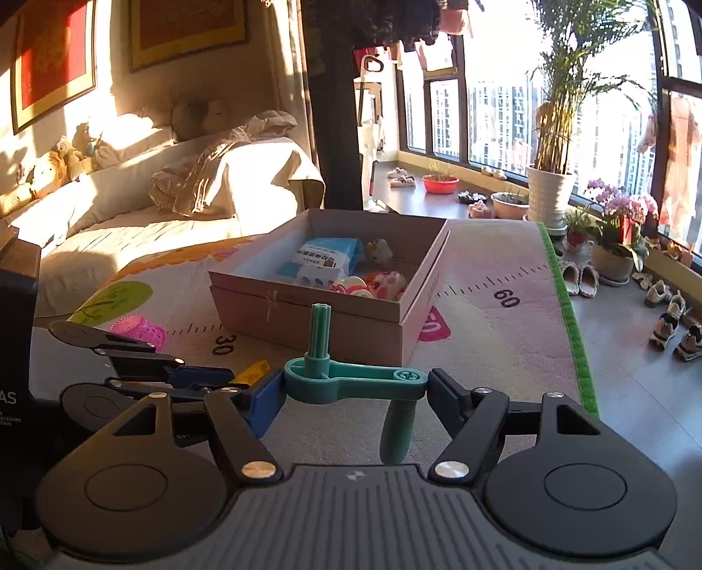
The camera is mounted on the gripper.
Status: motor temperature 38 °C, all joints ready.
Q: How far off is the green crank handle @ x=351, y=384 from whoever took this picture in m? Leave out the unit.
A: 0.117
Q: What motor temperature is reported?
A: 38 °C
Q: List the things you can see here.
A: A gripper, a green crank-shaped piece, an open box with small items, a mat, a sofa, soft toys, framed pictures, potted plants, shoes and windows.
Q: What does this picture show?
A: A black gripper holds a green crank-shaped piece in front of an open pink box in a sunlit room.
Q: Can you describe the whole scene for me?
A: A gripper holds a green piece over a pale mat, with an open box of small items just beyond it. On the left is a sofa with soft toys and framed pictures above it. On the right, potted plants and shoes sit on the floor by large windows.
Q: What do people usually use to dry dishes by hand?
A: A dish towel
